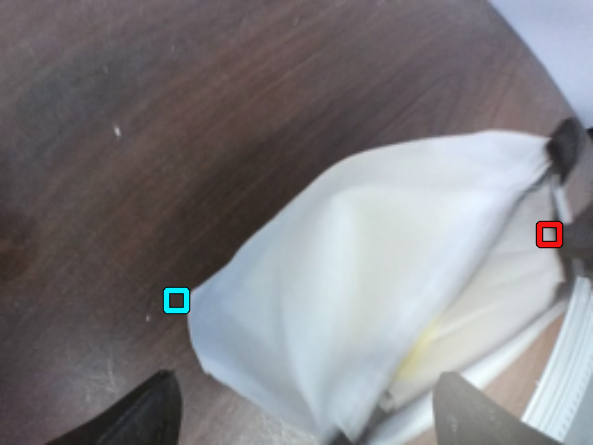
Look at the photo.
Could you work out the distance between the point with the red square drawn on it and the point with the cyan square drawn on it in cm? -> 19.4
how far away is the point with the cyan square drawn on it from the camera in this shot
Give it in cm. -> 16.0
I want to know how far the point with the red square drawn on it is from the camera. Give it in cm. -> 11.5
